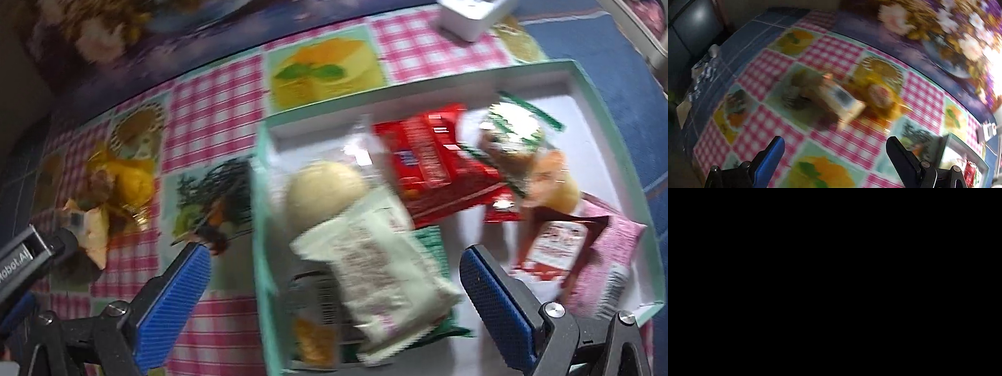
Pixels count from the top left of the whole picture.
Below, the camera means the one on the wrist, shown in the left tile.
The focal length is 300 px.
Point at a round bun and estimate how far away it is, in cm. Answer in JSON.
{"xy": [323, 189], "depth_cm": 18.3}
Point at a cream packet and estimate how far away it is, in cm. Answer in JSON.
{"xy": [386, 277], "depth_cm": 14.6}
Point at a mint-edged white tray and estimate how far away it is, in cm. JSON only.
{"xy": [274, 301], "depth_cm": 18.1}
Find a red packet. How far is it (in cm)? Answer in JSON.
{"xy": [430, 155], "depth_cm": 17.4}
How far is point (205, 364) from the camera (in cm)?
18.1
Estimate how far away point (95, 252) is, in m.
0.22
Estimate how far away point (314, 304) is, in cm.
16.5
